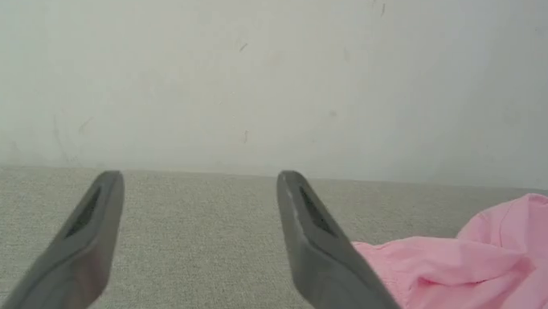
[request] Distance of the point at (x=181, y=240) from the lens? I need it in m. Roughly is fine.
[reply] That's 0.31 m.
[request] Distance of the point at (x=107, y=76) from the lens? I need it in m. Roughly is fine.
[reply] That's 0.48 m.
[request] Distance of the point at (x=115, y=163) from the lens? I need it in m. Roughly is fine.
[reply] That's 0.54 m.
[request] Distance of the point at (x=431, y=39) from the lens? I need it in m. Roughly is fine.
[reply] That's 0.58 m.
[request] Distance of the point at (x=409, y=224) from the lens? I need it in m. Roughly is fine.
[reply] That's 0.42 m.
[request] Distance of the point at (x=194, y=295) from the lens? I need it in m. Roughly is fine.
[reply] That's 0.26 m.
